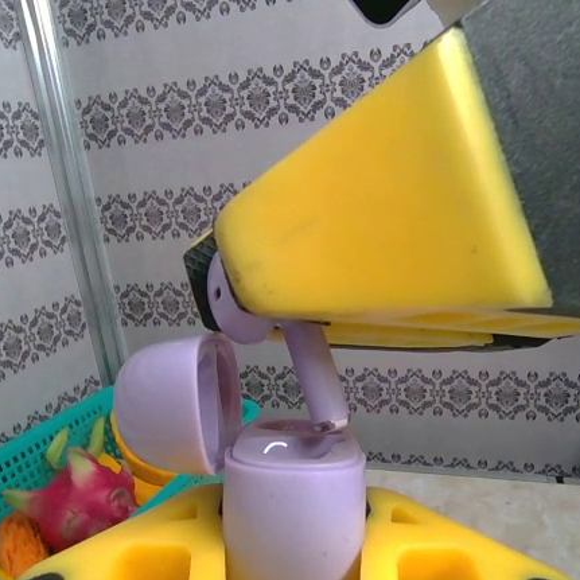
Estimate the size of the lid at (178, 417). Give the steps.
True span ≈ 2.0 cm
Endpoints: (178, 341), (178, 471)
Span in pixels = 471 - 341 = 130 px
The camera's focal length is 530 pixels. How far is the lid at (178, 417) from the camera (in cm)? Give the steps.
Distance = focal length * true span / span in pixels = 530 * 2.0 / 130 = 8.2 cm
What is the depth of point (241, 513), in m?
0.071
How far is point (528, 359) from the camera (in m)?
0.666
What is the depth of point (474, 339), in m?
0.108
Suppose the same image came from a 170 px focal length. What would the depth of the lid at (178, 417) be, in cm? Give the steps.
Distance = focal length * true span / span in pixels = 170 * 2.0 / 130 = 2.6 cm
